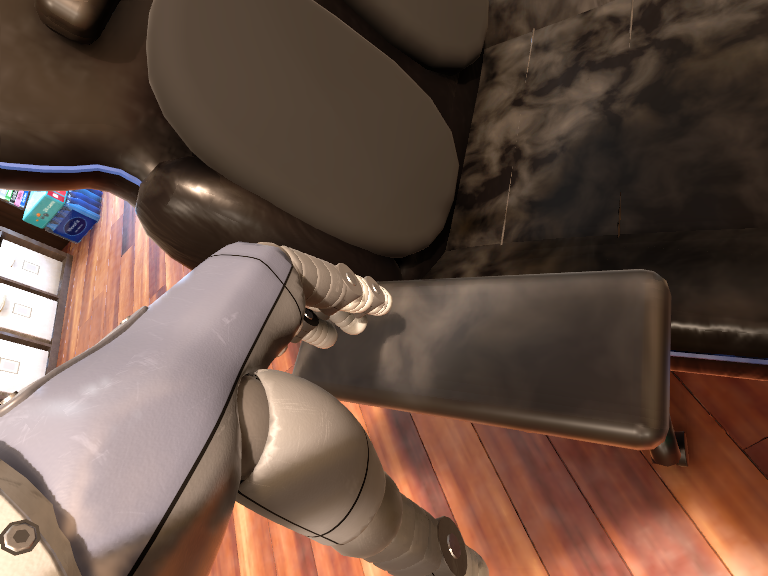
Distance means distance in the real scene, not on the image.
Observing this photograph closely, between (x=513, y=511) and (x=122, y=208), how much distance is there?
281.4 cm

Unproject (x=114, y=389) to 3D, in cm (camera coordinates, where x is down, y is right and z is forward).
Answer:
(1.6, -4.4, 7.5)

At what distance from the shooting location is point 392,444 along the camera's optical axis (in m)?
1.07

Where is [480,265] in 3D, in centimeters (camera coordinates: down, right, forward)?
(-2.5, 10.6, 50.7)

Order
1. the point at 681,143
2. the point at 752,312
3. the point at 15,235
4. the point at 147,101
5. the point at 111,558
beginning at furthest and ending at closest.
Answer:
the point at 15,235, the point at 681,143, the point at 147,101, the point at 752,312, the point at 111,558

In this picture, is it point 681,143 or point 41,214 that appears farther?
point 41,214

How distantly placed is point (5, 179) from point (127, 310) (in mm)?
2046

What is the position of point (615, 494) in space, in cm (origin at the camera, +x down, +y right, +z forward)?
(34.9, 39.1, 78.0)

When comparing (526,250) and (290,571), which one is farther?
(290,571)

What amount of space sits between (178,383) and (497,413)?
7.84 inches

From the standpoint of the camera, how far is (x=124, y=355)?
84 mm

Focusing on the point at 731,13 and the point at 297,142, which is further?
the point at 731,13

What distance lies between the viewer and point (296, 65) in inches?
15.43

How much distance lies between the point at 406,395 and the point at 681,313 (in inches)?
9.40

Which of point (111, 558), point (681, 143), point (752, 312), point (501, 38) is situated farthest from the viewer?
point (501, 38)

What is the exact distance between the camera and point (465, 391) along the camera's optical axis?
0.26 m

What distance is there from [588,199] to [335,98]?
0.28m

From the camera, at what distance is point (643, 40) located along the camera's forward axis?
51.6 cm

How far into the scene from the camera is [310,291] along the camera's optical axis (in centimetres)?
15.7

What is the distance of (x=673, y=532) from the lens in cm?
71.7

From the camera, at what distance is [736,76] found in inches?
17.27

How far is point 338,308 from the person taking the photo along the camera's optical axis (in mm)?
184

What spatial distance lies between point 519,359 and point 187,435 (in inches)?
8.01
